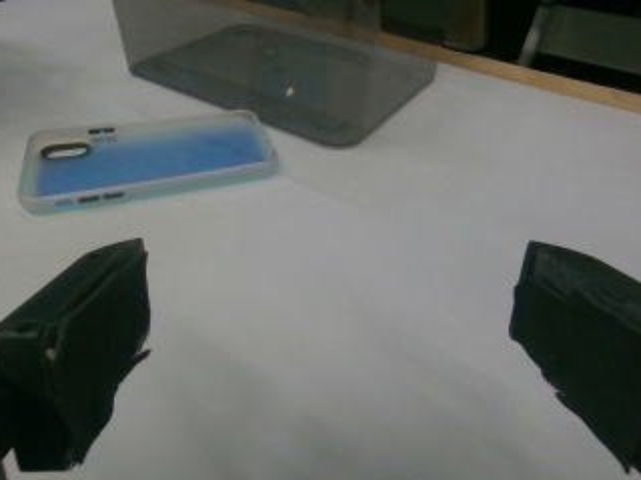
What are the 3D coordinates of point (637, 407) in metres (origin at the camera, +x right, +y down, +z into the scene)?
(0.046, 0.025, 0.068)

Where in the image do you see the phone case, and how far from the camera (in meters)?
(153,159), 0.268 meters

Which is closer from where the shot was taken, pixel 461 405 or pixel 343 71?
pixel 461 405

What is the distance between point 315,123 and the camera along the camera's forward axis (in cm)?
28.2

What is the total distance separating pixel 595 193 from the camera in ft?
0.89

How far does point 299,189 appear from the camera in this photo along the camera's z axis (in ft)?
0.84

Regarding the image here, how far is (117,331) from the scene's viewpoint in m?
0.07

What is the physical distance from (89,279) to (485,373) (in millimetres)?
155

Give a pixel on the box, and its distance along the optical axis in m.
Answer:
[283, 65], 0.271 m

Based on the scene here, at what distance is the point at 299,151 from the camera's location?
28.5 cm

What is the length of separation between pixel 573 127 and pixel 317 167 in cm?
20.0

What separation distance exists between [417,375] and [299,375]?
4.6 cm

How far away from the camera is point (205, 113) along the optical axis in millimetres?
318

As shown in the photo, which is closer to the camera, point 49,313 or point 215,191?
point 49,313

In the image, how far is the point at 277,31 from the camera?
259 millimetres

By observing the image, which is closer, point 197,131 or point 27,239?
point 27,239

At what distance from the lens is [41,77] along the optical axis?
0.35 m

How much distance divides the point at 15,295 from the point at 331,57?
204 mm

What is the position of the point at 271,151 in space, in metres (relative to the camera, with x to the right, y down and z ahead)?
(-0.032, -0.058, 0.282)
